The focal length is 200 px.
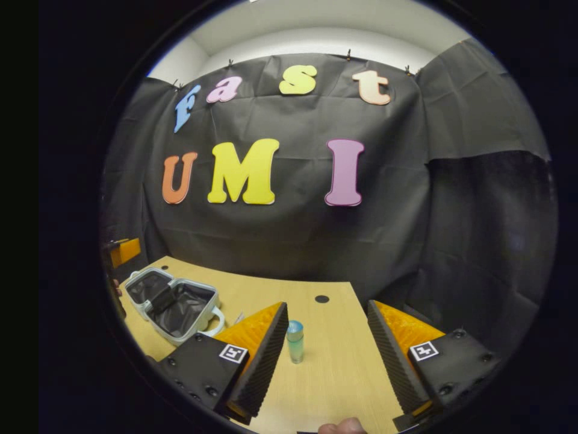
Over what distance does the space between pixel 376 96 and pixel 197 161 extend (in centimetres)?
101.1

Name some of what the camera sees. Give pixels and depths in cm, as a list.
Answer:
- small blue-capped bottle (295,341): 33.1 cm

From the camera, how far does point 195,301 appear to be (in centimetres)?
59.8

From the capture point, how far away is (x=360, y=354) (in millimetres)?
367

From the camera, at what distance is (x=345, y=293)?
741 millimetres

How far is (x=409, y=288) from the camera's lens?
33.65 inches

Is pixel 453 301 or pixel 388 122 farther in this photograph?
pixel 388 122

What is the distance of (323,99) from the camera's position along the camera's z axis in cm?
83.8

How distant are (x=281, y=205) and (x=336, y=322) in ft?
1.886

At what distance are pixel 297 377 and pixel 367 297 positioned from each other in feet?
2.245

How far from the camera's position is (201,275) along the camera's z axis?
0.892m

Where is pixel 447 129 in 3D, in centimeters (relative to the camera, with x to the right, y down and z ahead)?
(73.1, -52.4, 64.2)

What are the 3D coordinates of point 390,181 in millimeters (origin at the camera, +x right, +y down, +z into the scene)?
(463, -199, 823)

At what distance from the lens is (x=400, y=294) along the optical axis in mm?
860

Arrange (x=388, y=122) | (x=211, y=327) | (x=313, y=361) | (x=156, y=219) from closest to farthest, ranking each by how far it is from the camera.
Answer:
1. (x=313, y=361)
2. (x=211, y=327)
3. (x=388, y=122)
4. (x=156, y=219)

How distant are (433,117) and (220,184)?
1.179 metres

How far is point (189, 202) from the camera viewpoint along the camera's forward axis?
3.104 feet

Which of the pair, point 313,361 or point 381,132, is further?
point 381,132
